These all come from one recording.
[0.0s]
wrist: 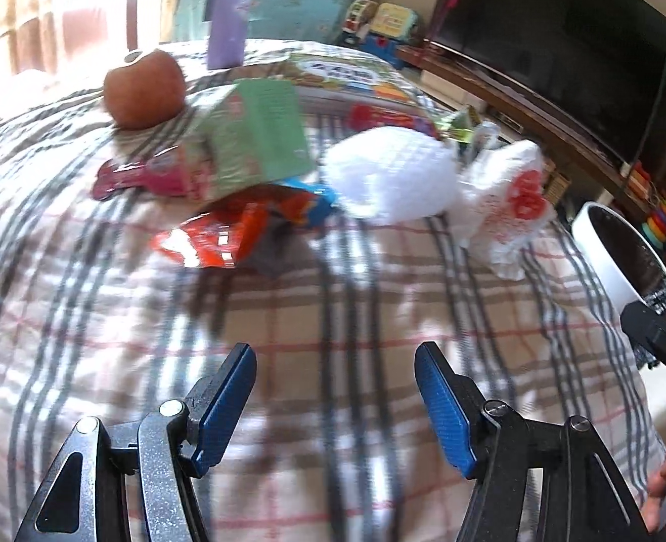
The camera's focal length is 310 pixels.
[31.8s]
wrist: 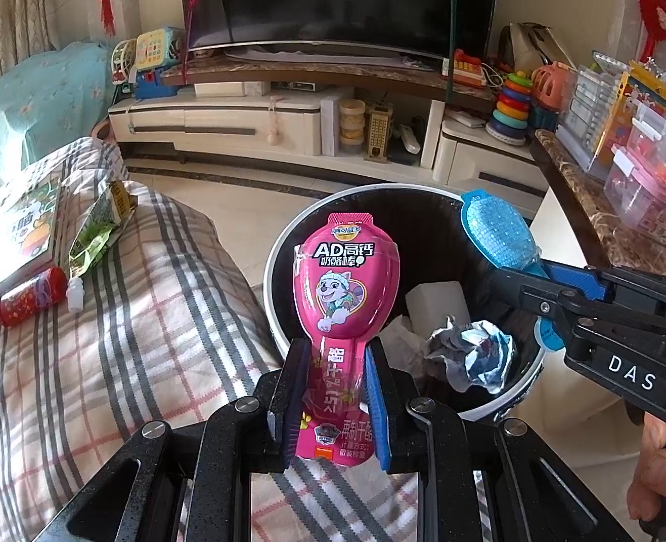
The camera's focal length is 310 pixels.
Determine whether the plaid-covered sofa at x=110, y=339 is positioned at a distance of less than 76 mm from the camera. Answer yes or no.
No.
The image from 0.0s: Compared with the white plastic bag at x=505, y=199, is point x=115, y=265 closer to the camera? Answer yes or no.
Yes.
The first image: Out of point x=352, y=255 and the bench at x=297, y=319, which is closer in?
The bench at x=297, y=319.
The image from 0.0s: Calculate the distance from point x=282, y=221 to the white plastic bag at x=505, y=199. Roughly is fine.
About 135 mm.
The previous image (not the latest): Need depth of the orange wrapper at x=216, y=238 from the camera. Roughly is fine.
About 143 mm.
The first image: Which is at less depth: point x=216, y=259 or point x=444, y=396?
Point x=444, y=396.
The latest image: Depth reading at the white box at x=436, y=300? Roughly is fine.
About 258 mm.
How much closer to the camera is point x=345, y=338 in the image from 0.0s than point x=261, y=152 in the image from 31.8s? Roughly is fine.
964 mm.
